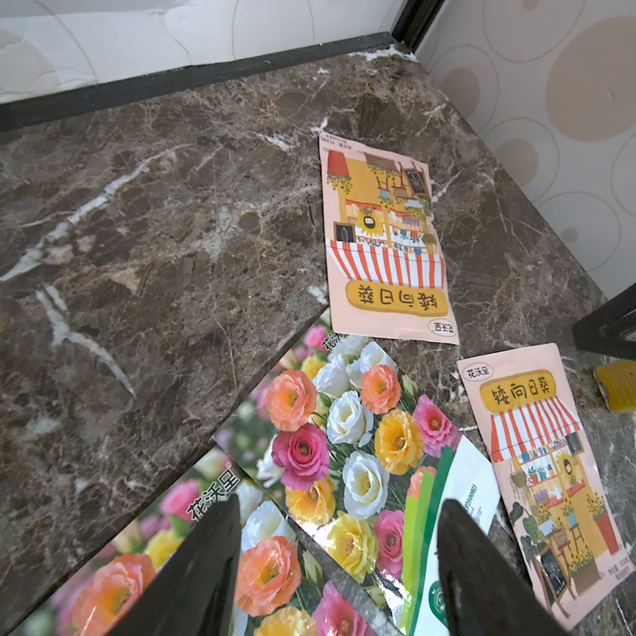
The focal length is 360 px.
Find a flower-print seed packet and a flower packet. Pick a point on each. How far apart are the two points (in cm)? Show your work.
Flower-print seed packet: at (337, 433), depth ≈ 21.6 cm
Flower packet: at (517, 385), depth ≈ 29.1 cm
Difference in the image plane ≈ 14.9 cm
Depth difference = 29.1 − 21.6 = 7.5 cm
Total distance = √(difference in the image plane² + depth difference²) = √(14.9² + 7.5²) = 16.7 cm
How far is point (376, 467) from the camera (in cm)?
22.0
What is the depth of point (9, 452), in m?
0.158
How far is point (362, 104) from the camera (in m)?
0.346
